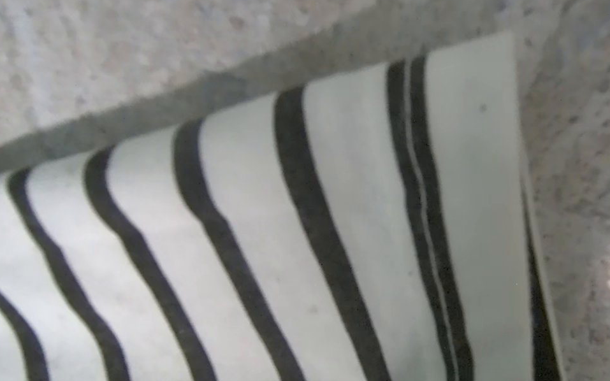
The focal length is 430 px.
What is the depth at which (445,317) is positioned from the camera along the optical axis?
0.071 m

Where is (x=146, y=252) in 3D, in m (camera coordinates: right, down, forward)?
(-0.029, 0.012, 0.089)

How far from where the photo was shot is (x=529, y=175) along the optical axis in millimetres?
64

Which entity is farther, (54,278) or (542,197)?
(54,278)

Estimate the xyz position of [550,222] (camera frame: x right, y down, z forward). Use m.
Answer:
(0.041, 0.005, 0.065)

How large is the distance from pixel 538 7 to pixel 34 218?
0.314ft

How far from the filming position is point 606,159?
60 mm

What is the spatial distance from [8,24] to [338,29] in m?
0.060

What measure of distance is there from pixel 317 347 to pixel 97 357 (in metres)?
0.050

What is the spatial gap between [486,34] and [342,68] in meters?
0.022

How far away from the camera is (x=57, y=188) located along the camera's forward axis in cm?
9.1

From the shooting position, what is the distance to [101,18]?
0.276 feet

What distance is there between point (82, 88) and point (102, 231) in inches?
0.96

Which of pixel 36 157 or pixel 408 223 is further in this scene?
pixel 36 157

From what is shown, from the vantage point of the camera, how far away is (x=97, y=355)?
0.331 feet

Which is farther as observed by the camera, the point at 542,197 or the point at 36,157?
the point at 36,157

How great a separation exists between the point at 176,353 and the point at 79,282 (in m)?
0.023

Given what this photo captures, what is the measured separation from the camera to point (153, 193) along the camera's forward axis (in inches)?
3.30

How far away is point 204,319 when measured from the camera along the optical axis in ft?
0.297

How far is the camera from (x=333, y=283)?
0.078m

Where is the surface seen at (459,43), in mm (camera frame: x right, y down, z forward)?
(24, -20, 64)
